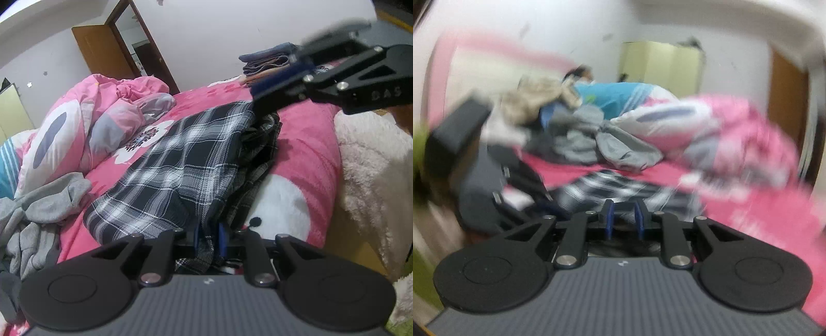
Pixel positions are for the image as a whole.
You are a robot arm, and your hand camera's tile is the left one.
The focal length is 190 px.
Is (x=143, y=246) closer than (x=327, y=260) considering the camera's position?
No

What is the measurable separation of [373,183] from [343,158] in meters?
0.064

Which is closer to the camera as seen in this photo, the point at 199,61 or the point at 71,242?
the point at 71,242

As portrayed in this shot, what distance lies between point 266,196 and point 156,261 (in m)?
0.128

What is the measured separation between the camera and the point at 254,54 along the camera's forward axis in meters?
0.482

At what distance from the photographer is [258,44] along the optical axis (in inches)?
51.08

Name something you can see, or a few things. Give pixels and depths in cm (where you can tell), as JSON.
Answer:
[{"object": "bunched pink quilt", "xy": [108, 114], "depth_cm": 59.8}, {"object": "pink bed", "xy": [304, 155], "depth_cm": 19.9}, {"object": "white fluffy blanket", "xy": [374, 168]}, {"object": "black-and-white plaid garment", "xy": [180, 166]}]

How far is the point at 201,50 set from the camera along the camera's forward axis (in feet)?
5.345

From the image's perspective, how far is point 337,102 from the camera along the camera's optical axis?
8.4cm

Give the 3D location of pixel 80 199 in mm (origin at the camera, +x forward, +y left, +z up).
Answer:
(332, 261, -45)

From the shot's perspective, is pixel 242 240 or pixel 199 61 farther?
pixel 199 61

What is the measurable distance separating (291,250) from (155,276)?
57mm

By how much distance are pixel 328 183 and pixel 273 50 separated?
0.450 m

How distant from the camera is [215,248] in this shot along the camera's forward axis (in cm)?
13.5

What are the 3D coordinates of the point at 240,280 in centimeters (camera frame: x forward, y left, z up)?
(5.9, -1.1, -3.5)

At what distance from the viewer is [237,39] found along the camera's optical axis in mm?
1353

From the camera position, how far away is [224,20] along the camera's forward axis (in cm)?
127.5

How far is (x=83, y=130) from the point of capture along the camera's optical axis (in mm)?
541
